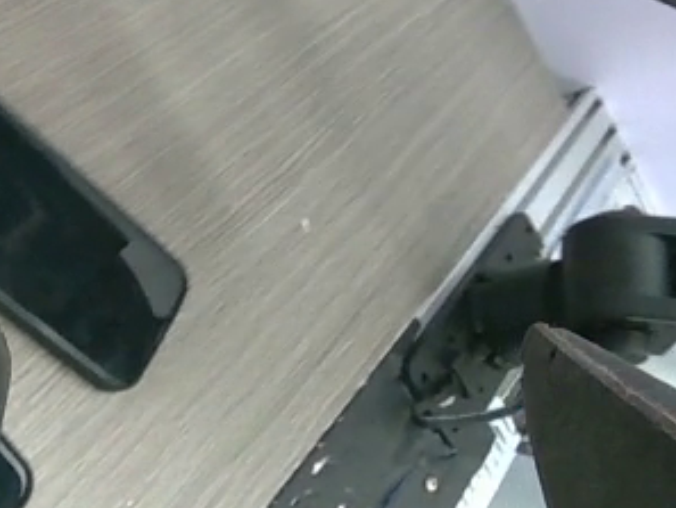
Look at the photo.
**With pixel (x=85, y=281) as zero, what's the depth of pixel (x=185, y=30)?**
3.5 inches

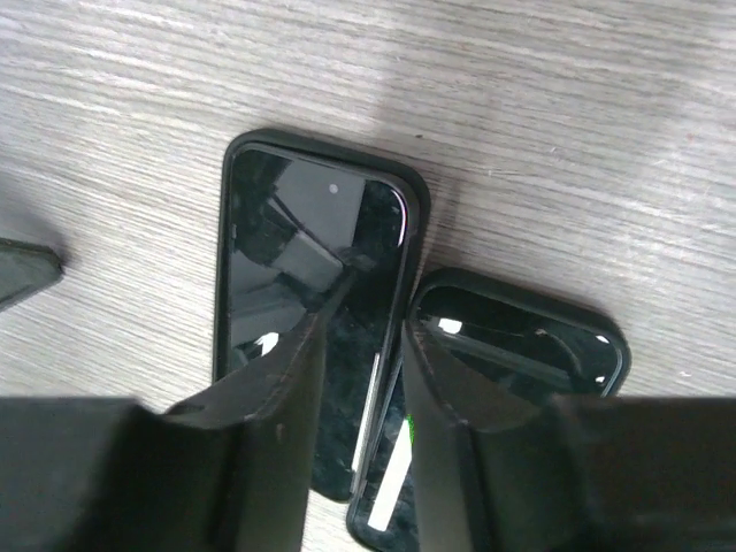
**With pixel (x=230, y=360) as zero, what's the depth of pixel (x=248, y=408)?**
-4.7 inches

